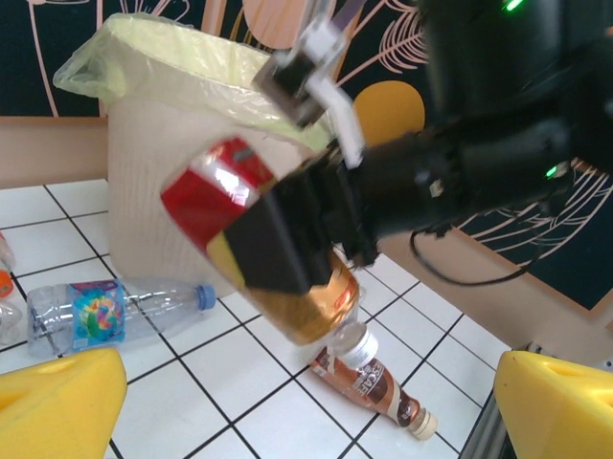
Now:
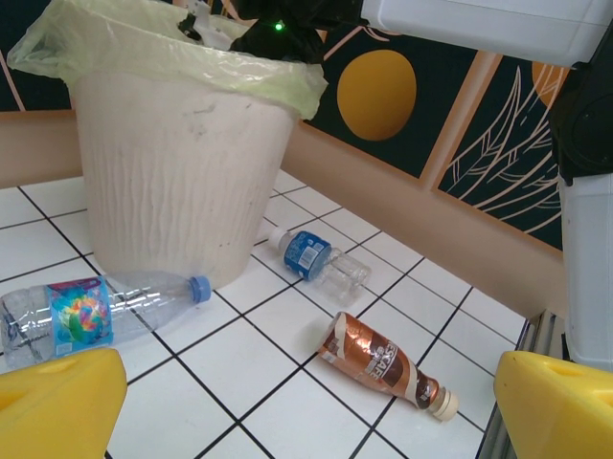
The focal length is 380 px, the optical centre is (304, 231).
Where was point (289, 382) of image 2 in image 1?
[281, 390]
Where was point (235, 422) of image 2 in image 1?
[228, 424]
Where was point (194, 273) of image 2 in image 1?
[202, 281]
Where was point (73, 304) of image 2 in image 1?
[92, 304]
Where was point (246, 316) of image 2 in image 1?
[246, 325]
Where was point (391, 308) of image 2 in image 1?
[383, 328]
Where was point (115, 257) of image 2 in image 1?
[130, 261]
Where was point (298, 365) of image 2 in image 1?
[290, 376]
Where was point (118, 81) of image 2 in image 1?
[151, 108]
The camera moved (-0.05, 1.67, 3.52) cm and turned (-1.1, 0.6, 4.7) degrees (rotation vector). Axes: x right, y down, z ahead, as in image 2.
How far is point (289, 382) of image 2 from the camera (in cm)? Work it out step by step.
Same point in image 1: (281, 390)
Lens distortion: small
With the camera's turn undone = (281, 390) rotated by (1.1, -0.6, -4.7) degrees = (290, 383)
Parallax in x = 290 - 289 = 1 px, too small to triangulate
Depth ≈ 41.7 cm
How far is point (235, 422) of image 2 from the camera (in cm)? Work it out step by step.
Same point in image 1: (228, 424)
Lens distortion: small
With the camera's turn undone = (228, 424) rotated by (1.1, -0.6, -4.7) degrees = (240, 421)
Parallax in x = 240 - 235 = 5 px, too small to triangulate
Depth ≈ 36.3 cm
